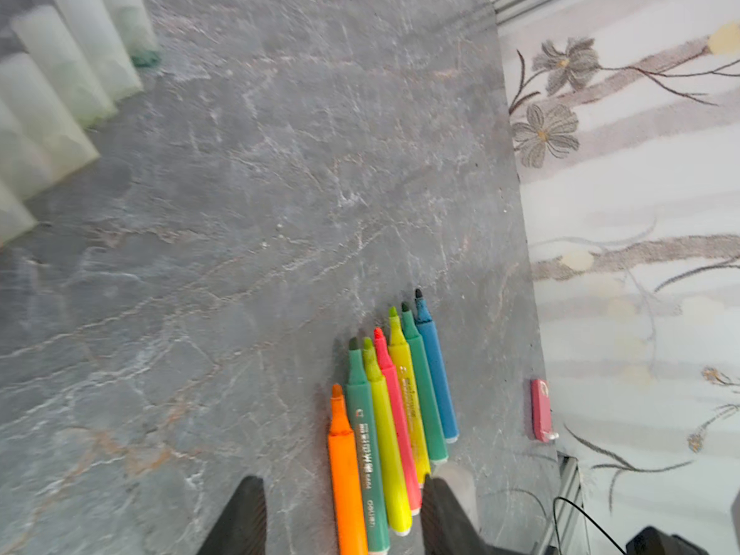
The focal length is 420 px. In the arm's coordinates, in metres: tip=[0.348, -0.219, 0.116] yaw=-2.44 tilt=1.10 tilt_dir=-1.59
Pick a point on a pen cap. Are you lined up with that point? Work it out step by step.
Pen cap: at (79, 4)
Going straight down, the gripper lands at: (118, 452)
Error right in the picture ≈ -0.041 m
Error up in the picture ≈ 0.147 m
Picture right, in the arm's axes = (cos(yaw), sin(yaw)) = (cos(-2.44), sin(-2.44)) = (-0.764, -0.645)
Picture up, in the arm's axes = (-sin(yaw), cos(yaw)) = (0.645, -0.764)
Move = error right × picture right + error up × picture up = -0.041 × (-0.764, -0.645) + 0.147 × (0.645, -0.764) = (0.126, -0.086) m
New position = tip + move = (0.348, -0.219) + (0.126, -0.086) = (0.474, -0.305) m
Length of the move = √(0.126² + (-0.086)²) = 0.153 m
Lined up (within 0.02 m)? 0.153 ≥ 0.02, so no
